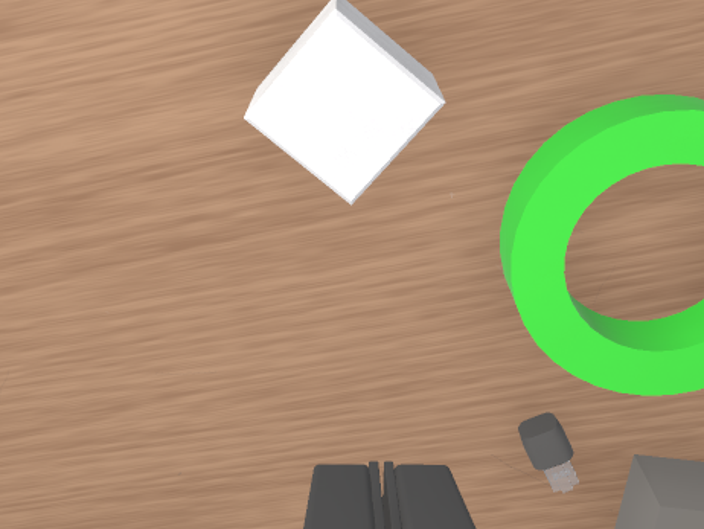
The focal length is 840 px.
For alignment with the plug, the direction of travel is right.
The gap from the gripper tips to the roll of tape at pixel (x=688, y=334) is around 27.3 cm.
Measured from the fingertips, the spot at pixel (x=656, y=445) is 31.4 cm away.
